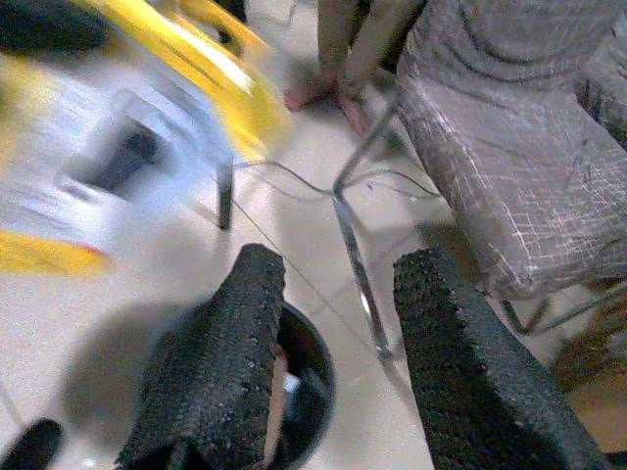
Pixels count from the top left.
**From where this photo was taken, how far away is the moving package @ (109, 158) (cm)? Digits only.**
21.3

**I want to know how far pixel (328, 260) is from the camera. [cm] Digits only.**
95.1

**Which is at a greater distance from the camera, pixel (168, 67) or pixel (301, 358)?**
pixel (301, 358)

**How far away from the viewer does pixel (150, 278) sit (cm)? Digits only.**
82.6

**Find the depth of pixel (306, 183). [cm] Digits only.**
106.9

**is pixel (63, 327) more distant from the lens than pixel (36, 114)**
yes

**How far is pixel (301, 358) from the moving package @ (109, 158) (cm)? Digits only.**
47.8

